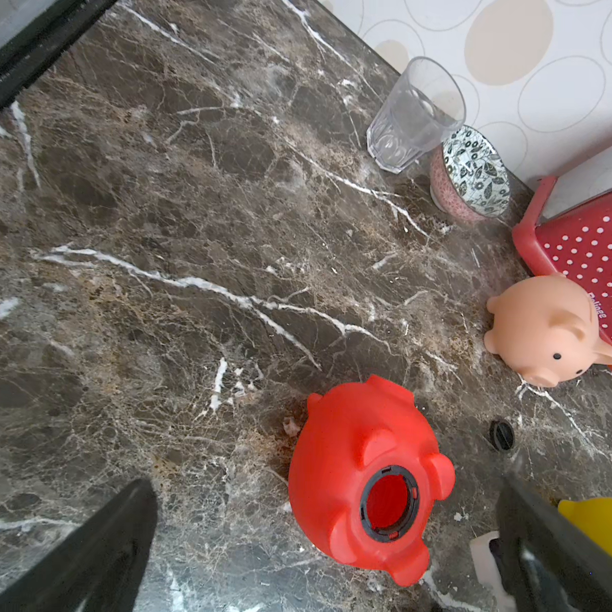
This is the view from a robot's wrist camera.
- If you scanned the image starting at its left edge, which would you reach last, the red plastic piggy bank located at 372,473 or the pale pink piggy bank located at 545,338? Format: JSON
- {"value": "the pale pink piggy bank"}
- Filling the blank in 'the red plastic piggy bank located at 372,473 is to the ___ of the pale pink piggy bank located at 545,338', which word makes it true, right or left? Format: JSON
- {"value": "left"}
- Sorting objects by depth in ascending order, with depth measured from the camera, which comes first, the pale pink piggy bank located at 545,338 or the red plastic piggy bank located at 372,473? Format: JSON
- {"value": "the red plastic piggy bank"}
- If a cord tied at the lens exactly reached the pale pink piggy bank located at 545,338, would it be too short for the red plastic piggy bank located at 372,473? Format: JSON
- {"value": "no"}
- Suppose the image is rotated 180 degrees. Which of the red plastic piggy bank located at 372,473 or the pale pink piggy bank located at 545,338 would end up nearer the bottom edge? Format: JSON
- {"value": "the pale pink piggy bank"}
